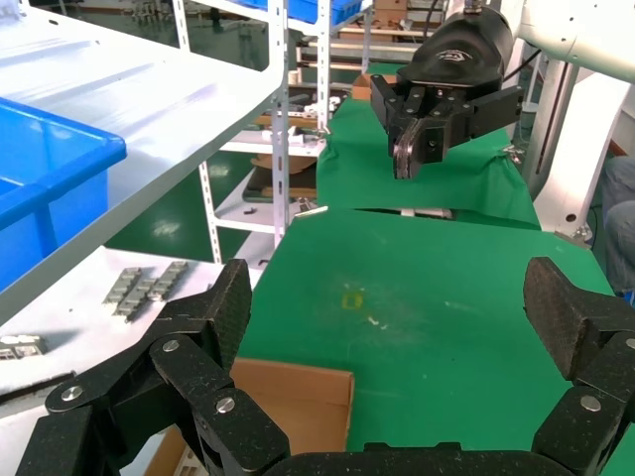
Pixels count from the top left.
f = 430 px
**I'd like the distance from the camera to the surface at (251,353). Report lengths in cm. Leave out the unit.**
60.9

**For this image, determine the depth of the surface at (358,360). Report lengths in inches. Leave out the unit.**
23.4

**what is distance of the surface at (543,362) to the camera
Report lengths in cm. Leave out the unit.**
58.3

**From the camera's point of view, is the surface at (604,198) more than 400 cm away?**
nope

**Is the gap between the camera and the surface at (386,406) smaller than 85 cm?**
yep

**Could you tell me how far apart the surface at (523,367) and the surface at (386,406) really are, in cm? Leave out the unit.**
20.9

